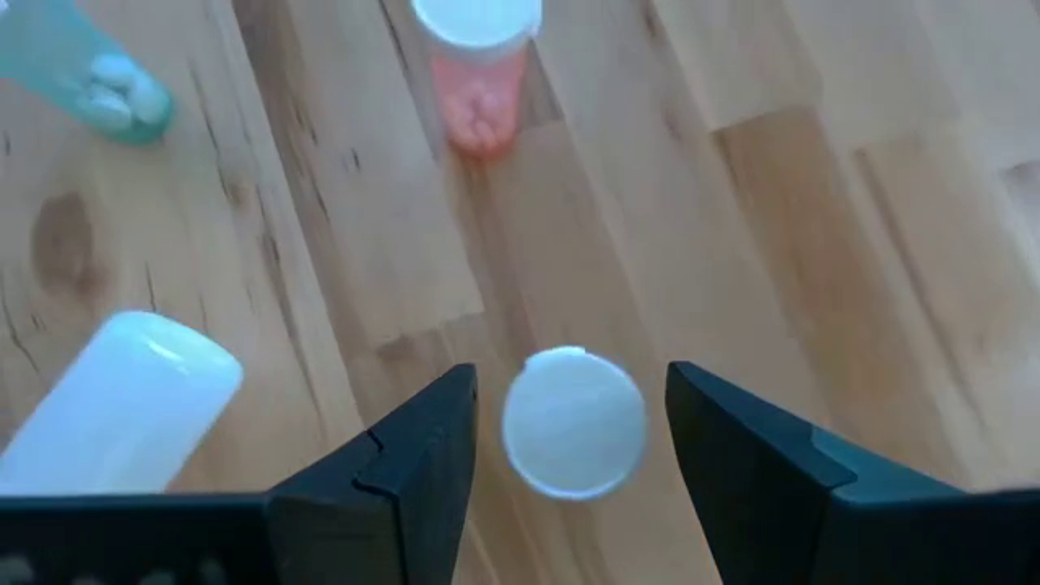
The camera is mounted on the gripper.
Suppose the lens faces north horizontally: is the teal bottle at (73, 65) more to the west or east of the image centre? west
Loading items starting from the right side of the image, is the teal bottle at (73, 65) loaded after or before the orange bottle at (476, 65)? after
